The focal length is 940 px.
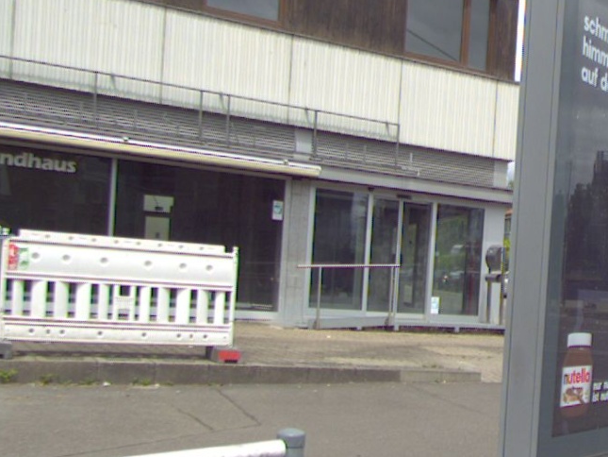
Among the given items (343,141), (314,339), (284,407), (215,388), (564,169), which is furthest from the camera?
(343,141)

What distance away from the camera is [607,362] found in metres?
3.83

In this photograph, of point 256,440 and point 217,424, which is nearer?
point 256,440

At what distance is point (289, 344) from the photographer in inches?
455

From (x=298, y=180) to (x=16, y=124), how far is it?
427cm

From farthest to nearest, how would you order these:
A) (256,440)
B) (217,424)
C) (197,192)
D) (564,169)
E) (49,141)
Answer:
1. (197,192)
2. (49,141)
3. (217,424)
4. (256,440)
5. (564,169)

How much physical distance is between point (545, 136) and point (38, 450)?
413 cm

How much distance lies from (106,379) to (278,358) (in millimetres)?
1836

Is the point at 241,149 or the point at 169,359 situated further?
the point at 241,149

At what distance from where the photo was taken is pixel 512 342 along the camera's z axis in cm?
357

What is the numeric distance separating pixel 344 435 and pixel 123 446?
5.27ft

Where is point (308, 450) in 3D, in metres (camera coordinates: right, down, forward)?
(0.04, 1.49, 6.53)

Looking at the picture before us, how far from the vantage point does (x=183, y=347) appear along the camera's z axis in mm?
10362

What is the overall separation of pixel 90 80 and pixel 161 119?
110 cm

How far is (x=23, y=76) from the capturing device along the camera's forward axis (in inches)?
547

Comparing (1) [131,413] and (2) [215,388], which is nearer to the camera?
(1) [131,413]

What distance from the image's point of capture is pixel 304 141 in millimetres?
15588

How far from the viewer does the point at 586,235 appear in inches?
143

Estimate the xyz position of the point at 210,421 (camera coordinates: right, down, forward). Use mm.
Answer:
(-696, 1430, 7360)

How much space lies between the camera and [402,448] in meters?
6.66

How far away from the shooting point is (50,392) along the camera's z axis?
27.5 ft

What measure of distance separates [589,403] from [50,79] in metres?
11.6

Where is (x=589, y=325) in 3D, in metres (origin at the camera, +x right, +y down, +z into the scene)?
(1.18, 0.38, 3.72)
